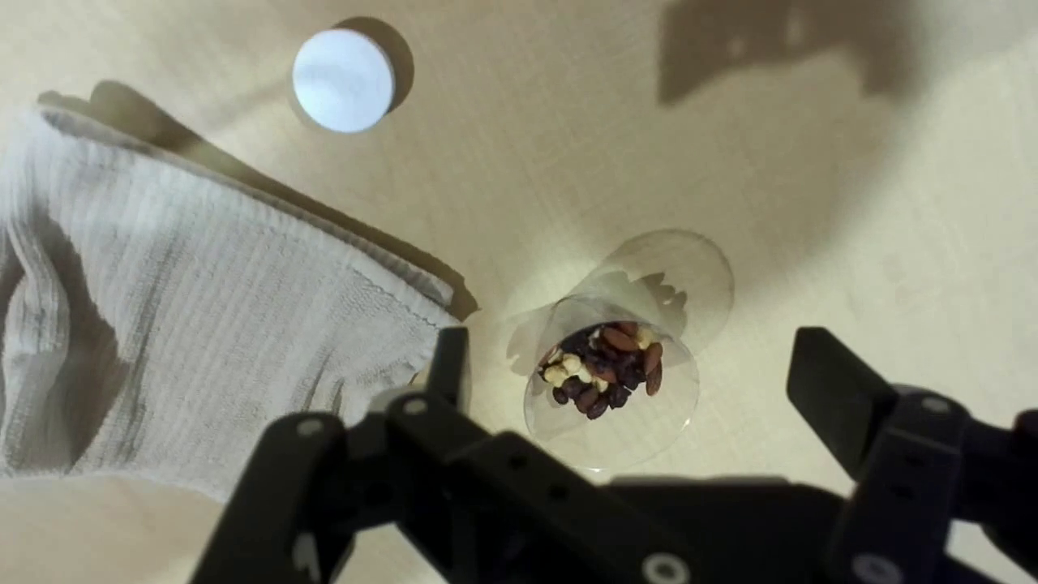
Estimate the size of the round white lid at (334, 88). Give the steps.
Real size: about 4.5 cm
Edge pixels: (307, 115), (378, 45)
Size in the image = sqrt((378 - 307)^2 + (115 - 45)^2) = 100 px
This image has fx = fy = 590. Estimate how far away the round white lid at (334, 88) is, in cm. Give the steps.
Depth = focal length * real size / size in the image = 590 * 4.5 / 100 = 26.6 cm
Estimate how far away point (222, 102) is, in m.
0.280
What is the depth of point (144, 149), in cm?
26.8
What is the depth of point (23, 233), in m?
0.266
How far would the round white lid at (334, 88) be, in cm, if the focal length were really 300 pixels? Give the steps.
Depth = focal length * real size / size in the image = 300 * 4.5 / 100 = 13.5 cm
